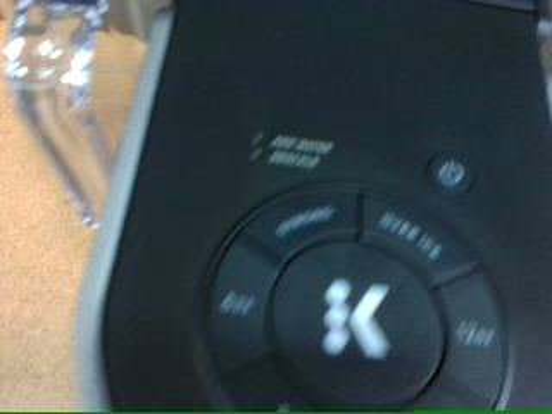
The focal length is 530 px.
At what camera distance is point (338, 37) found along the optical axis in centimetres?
15.3

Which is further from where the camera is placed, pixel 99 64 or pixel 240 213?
pixel 99 64

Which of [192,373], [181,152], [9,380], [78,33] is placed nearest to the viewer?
[192,373]

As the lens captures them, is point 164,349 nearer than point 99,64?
Yes

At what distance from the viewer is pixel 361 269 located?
121 mm

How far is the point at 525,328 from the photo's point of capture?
12.1cm

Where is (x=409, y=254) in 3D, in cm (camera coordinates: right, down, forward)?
(2.9, 1.1, 12.4)

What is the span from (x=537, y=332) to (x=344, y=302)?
0.04 metres

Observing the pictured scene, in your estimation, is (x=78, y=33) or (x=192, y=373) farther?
(x=78, y=33)

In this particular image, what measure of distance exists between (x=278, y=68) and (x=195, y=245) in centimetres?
5.7

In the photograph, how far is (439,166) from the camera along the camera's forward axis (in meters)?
0.14

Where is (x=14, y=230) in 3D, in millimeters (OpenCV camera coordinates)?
(-217, 19, 428)

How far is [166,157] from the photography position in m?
0.13

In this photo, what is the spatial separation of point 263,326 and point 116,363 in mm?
31

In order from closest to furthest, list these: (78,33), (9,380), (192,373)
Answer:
(192,373) → (78,33) → (9,380)

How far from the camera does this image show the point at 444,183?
13.5cm

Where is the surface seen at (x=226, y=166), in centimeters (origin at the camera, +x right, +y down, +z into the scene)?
(-1.4, -1.0, 13.0)

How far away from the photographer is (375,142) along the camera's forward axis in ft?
0.45

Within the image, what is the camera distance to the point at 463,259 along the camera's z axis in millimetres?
125

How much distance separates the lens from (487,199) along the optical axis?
0.441 ft

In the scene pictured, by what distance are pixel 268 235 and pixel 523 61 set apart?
95 millimetres

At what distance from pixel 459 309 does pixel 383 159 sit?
41 millimetres

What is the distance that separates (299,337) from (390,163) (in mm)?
51
